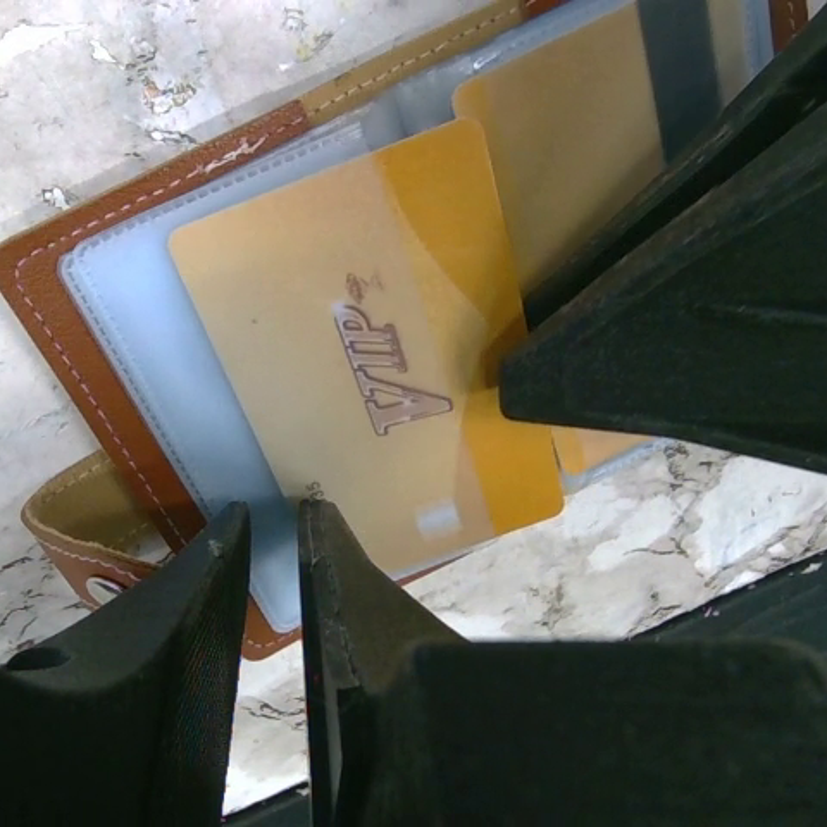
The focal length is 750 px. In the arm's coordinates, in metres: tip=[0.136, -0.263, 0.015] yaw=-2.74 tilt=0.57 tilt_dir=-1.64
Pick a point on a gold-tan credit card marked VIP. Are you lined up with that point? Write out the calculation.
Gold-tan credit card marked VIP: pixel (348, 328)
Going straight down, the gripper lands at: (273, 514)
Error right in the picture: about 0.013 m
Error up in the picture: about 0.039 m
Picture right, in the arm's axes = (cos(yaw), sin(yaw)) = (cos(-2.74), sin(-2.74)) = (-0.920, -0.391)
Picture up, in the arm's axes = (-sin(yaw), cos(yaw)) = (0.391, -0.920)
Move = error right * picture right + error up * picture up = 0.013 * (-0.920, -0.391) + 0.039 * (0.391, -0.920) = (0.003, -0.041) m
Goal = tip + move = (0.136, -0.263) + (0.003, -0.041) = (0.139, -0.304) m
Length of the move = sqrt(0.003^2 + (-0.041)^2) = 0.041 m
Lined up (within 0.02 m)? 0.041 >= 0.02, so no
